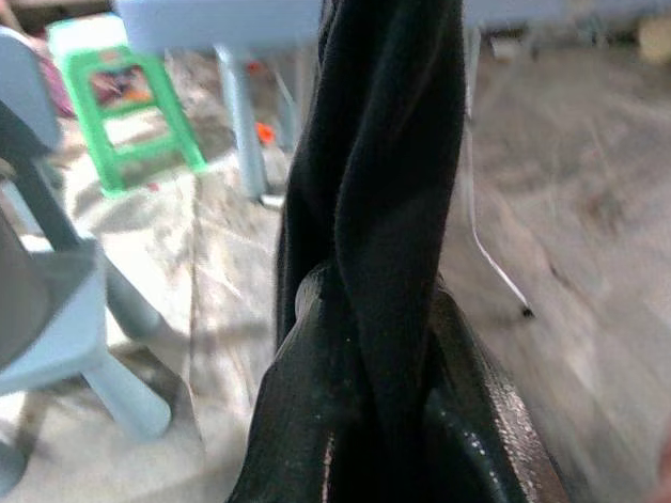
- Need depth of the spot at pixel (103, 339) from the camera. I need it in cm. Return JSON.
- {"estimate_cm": 68.7}
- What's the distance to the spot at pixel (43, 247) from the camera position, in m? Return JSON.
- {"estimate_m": 0.798}
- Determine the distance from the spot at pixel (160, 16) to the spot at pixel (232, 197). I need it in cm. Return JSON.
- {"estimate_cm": 102.0}
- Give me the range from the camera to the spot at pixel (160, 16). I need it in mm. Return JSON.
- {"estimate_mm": 314}
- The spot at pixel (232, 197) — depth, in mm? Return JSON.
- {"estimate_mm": 1317}
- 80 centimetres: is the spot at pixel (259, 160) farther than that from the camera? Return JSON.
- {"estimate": true}
